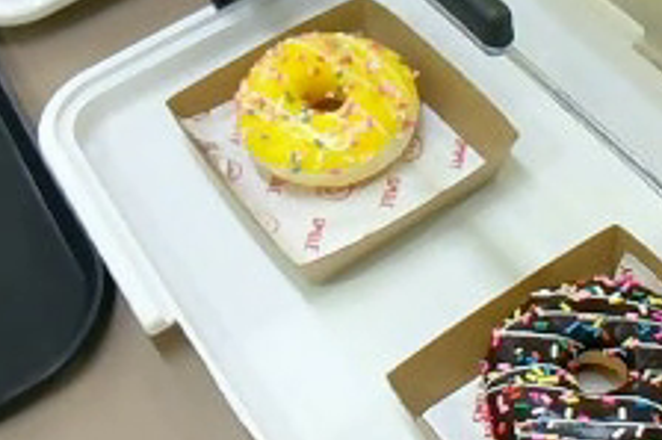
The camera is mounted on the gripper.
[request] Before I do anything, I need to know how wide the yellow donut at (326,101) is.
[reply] 95 mm.
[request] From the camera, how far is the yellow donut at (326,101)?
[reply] 574 mm.
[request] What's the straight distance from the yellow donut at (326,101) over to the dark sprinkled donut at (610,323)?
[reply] 201 mm.
